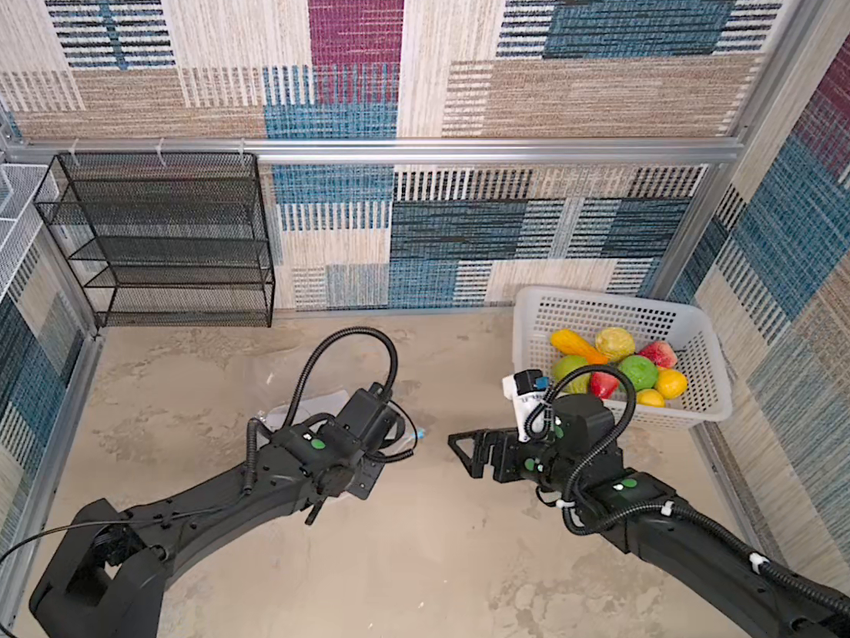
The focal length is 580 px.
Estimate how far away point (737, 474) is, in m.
1.007
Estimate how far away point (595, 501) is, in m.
0.633
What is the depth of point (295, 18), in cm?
81.4
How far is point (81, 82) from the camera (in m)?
0.880
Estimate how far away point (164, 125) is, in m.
0.939
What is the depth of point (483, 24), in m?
0.825
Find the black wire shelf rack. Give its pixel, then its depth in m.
(153, 239), 1.115 m
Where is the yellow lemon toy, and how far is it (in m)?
(670, 383), 1.042 m
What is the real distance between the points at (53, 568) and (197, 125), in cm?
72.3
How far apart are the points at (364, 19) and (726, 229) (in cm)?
70.8
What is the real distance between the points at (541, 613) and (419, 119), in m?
0.780
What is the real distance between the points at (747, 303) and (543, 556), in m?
0.542
